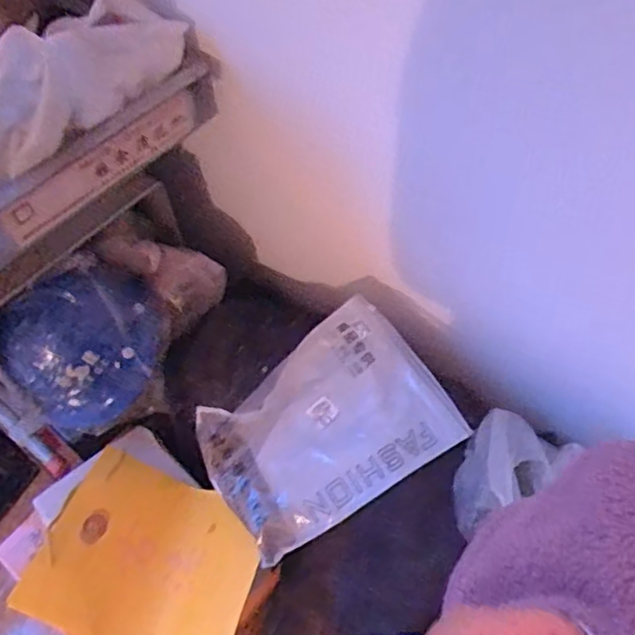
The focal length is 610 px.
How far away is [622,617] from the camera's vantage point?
25.3cm

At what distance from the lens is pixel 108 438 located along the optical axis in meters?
0.86

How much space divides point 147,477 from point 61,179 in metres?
0.40

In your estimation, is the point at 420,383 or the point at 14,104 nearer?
the point at 14,104

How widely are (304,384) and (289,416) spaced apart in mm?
42

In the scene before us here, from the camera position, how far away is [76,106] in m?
0.60

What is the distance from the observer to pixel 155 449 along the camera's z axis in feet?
2.88

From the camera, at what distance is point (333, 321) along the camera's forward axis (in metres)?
0.75

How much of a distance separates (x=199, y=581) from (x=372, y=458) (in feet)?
0.90

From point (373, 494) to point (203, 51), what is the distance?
20.93 inches

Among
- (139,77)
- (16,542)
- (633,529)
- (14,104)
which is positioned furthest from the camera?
(16,542)

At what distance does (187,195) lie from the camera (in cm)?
87.6

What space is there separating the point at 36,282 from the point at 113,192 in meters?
0.15

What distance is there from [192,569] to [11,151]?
0.52 metres

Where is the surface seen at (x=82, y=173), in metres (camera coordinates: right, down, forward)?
(-0.245, -0.150, 0.652)

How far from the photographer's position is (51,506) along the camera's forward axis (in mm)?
883

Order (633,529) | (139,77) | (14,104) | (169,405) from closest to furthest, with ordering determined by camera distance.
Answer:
(633,529) < (14,104) < (139,77) < (169,405)

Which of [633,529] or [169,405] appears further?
[169,405]

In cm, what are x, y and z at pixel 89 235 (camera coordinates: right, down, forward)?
(-29.0, -10.4, 79.4)

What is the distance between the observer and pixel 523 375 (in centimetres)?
77.8

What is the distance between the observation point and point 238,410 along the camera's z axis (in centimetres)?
74.0

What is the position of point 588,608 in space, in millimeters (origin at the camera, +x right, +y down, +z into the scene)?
(122, 131, 265)
